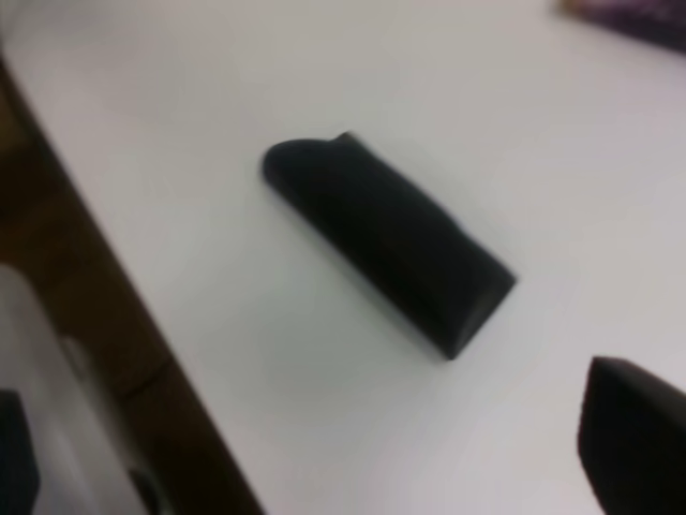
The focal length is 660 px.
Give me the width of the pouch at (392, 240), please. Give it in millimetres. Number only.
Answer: 60
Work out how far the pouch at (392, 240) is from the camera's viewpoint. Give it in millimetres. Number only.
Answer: 374
